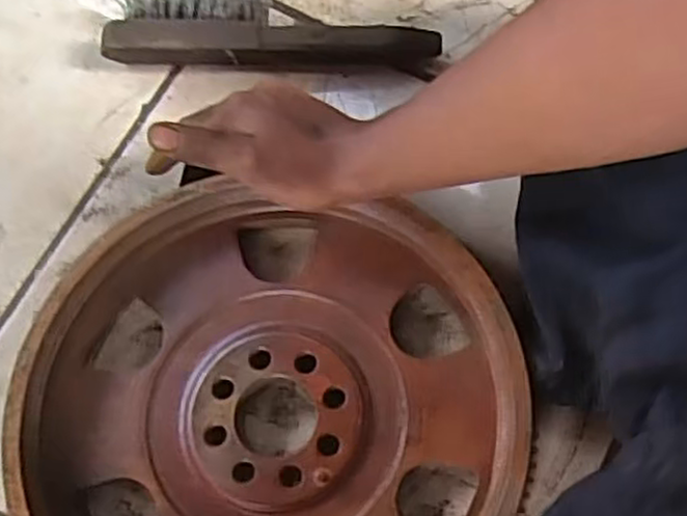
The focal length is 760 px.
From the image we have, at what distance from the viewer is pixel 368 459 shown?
46.7 cm

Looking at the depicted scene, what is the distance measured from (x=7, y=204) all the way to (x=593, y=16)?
0.431m

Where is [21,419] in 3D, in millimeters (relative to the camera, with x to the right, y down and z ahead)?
(-191, 98, 478)

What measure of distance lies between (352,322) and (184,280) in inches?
4.57

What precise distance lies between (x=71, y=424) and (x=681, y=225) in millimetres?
379

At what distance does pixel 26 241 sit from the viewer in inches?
22.15

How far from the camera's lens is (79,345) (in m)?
0.501

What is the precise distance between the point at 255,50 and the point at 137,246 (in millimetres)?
163

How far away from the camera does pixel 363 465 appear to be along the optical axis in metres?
0.466

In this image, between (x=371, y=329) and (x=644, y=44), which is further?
(x=371, y=329)

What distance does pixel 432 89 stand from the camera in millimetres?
396

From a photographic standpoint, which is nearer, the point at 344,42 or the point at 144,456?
the point at 144,456

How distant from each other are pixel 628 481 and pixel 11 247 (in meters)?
0.437

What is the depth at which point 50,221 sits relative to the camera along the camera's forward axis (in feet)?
1.859

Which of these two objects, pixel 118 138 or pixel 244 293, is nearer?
pixel 244 293

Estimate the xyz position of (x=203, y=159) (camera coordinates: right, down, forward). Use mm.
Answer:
(-79, -56, 459)

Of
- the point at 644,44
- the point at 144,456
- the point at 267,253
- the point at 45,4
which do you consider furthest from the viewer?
the point at 45,4

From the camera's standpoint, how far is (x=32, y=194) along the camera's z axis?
0.573m

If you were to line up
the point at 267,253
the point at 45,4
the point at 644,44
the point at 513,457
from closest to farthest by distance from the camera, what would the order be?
the point at 644,44 < the point at 513,457 < the point at 267,253 < the point at 45,4

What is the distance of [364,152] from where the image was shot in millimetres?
438

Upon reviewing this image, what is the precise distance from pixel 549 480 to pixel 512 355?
9.3cm

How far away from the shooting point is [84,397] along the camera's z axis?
498 mm

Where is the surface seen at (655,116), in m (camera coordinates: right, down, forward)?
(0.136, -0.062, 0.321)
